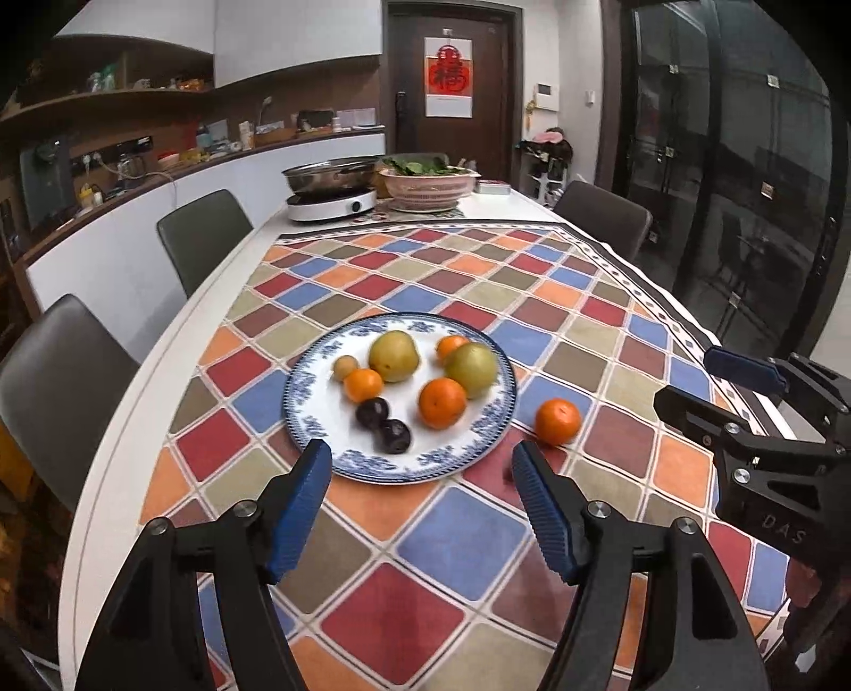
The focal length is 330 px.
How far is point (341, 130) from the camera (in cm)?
162.7
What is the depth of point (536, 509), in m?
0.080
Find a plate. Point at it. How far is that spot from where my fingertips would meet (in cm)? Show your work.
Where the fingertips would meet: pixel (421, 446), depth ≈ 13.1 cm
Plate: pixel (318, 366), depth ≈ 32.7 cm
Forward = object depth − fingertip depth = 32.7 − 13.1 = 19.6 cm
Right of the fingertips ≈ -10.6 cm
Down from the fingertips ≈ -3.0 cm
Straight-line distance = √(forward² + right² + down²) = √(19.6² + (-10.6)² + (-3.0)²) = 22.5 cm
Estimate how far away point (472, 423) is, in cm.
27.0
